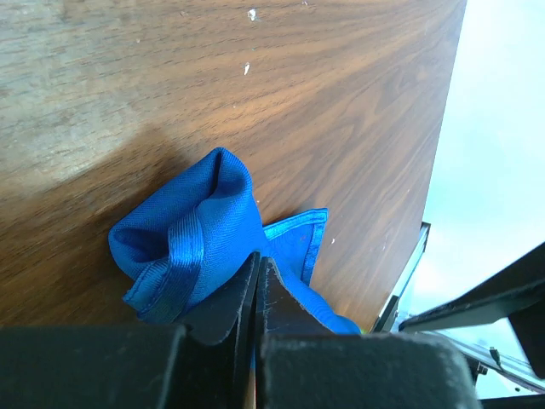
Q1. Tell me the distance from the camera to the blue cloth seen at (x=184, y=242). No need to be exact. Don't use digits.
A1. Ten centimetres.

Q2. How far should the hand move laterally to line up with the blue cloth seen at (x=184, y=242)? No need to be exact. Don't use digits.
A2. Two centimetres left.

